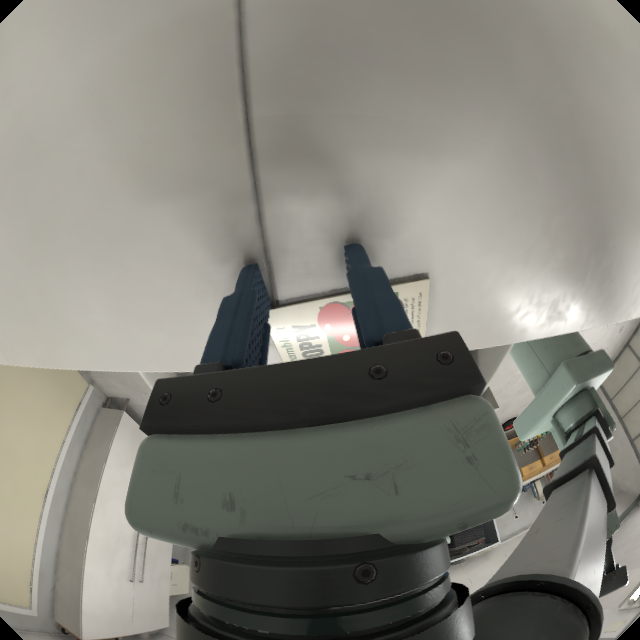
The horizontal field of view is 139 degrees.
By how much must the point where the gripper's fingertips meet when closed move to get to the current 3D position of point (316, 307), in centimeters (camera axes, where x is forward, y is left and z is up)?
(1.2, -0.6, -1.9)

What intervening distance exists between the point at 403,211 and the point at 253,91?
0.099m

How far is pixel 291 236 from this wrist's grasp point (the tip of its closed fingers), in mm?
24

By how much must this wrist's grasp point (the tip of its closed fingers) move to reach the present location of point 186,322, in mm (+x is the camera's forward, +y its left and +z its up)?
(19, 86, -28)

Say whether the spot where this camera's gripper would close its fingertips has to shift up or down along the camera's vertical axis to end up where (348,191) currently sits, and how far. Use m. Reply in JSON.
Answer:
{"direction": "up", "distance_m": 0.038}

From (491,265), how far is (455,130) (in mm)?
94

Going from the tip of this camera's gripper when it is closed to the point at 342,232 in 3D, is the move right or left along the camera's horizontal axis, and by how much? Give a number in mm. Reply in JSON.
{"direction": "right", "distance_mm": 21}

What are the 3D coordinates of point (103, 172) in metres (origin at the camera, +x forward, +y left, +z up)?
(0.096, 0.123, 0.084)

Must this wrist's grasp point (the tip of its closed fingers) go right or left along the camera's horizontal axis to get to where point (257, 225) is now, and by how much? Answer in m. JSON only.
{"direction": "left", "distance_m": 0.025}

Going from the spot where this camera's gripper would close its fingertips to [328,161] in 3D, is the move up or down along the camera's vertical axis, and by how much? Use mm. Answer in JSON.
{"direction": "up", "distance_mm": 50}

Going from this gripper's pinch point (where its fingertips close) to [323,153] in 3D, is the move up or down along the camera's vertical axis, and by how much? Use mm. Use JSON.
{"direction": "up", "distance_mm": 53}

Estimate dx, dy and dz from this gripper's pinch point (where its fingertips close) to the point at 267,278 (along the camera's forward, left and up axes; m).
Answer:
(0.003, 0.023, -0.002)

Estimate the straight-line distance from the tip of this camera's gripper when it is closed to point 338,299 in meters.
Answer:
0.026

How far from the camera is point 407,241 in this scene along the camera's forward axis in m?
0.141

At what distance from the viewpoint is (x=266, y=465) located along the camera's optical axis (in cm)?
4.8

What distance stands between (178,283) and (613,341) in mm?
4413

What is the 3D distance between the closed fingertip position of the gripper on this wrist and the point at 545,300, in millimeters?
214

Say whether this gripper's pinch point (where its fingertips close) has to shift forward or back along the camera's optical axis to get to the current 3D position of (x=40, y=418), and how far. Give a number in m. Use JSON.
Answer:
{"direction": "forward", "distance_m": 0.844}

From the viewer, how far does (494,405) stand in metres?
0.379

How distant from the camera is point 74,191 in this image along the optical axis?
0.097m
